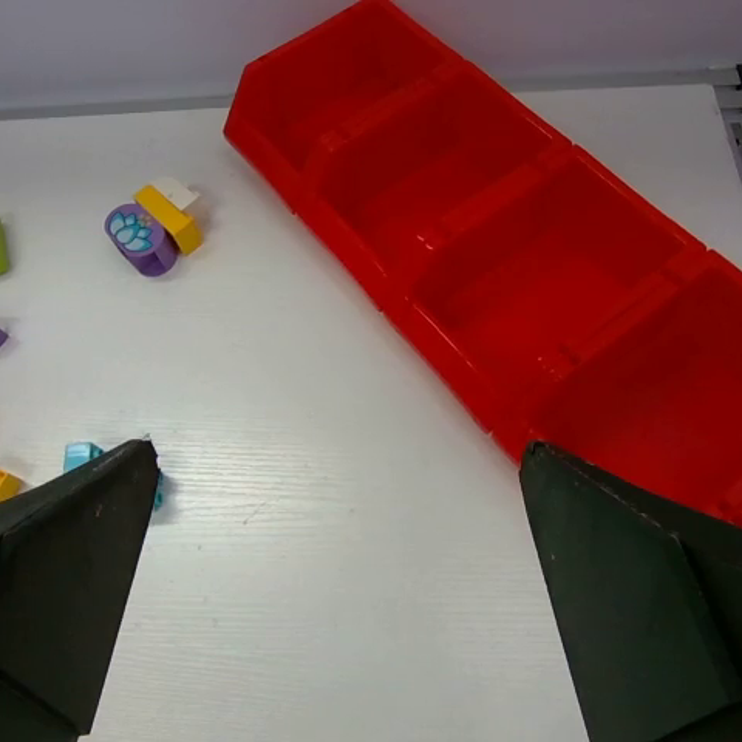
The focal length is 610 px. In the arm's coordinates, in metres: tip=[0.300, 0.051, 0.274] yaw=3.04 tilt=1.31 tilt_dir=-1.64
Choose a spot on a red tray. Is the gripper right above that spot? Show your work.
Red tray: pixel (585, 328)
Spot straight below the gripper: (386, 584)
Offset right in the image ≈ 0.130 m
Offset up in the image ≈ 0.139 m
Image right, in the arm's axes = (cos(yaw), sin(yaw)) = (cos(3.04), sin(3.04)) = (-0.995, 0.101)
Image up, in the arm's axes = (-sin(yaw), cos(yaw)) = (-0.101, -0.995)
Move = offset right × image right + offset up × image up = 0.130 × (-0.995, 0.101) + 0.139 × (-0.101, -0.995) = (-0.143, -0.125) m
New position = tip + move = (0.300, 0.051) + (-0.143, -0.125) = (0.157, -0.074) m
Length of the move = √((-0.143)² + (-0.125)²) = 0.190 m
Lined up (within 0.02 m)? 0.190 ≥ 0.02, so no
